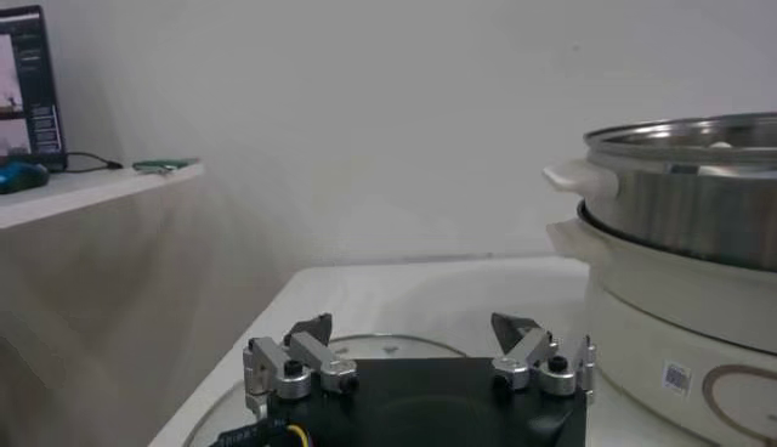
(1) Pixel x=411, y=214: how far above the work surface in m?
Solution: About 0.085 meters.
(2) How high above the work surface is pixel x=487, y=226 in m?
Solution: About 0.055 meters.
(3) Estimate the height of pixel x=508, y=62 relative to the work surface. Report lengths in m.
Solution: About 0.311 meters.
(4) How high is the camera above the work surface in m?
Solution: About 0.263 meters.
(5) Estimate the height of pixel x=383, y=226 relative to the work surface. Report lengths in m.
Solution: About 0.067 meters.
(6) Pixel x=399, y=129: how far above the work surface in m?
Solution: About 0.229 meters.
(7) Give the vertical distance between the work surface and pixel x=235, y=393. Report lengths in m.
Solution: About 0.000 meters.
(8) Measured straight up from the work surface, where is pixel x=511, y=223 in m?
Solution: About 0.058 meters.
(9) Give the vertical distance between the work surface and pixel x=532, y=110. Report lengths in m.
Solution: About 0.237 meters.
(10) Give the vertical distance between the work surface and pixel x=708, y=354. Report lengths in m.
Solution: About 0.087 meters.
